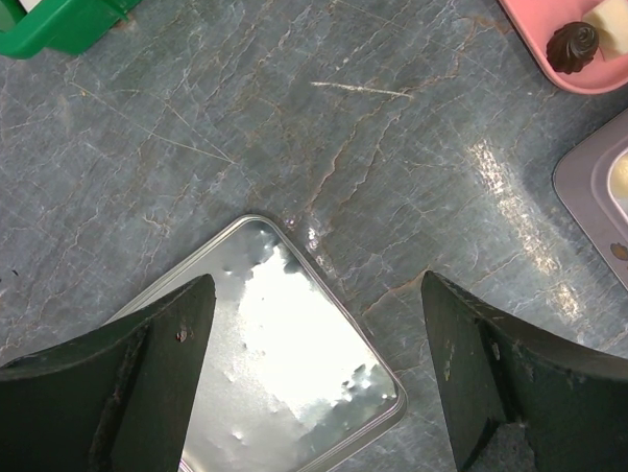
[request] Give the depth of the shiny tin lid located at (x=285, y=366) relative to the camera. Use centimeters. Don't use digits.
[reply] Thirty centimetres
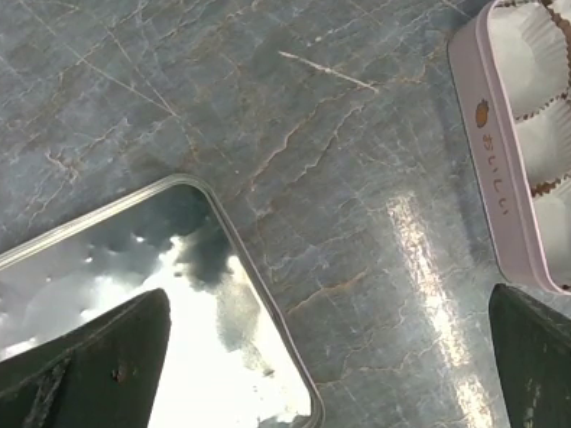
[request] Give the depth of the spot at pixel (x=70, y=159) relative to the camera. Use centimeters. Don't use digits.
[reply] Thirty-five centimetres
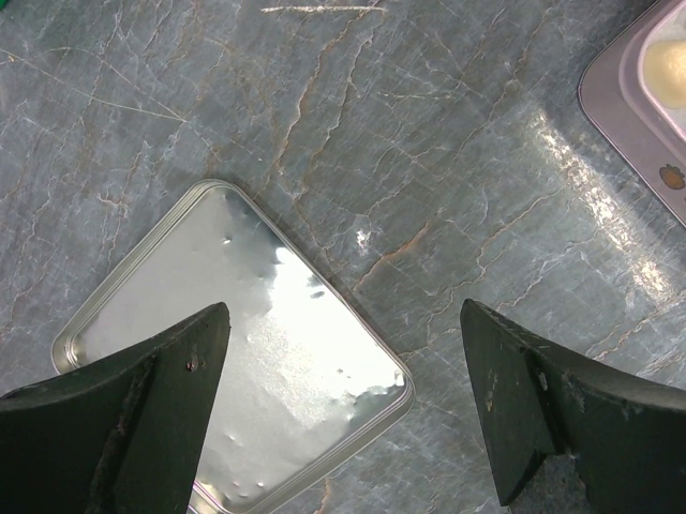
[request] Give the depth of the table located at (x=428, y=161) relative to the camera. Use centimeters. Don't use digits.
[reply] Twenty-three centimetres
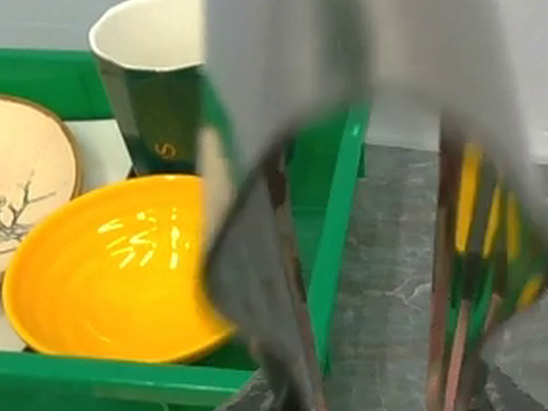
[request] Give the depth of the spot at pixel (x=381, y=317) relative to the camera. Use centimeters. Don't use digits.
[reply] Thirty-nine centimetres
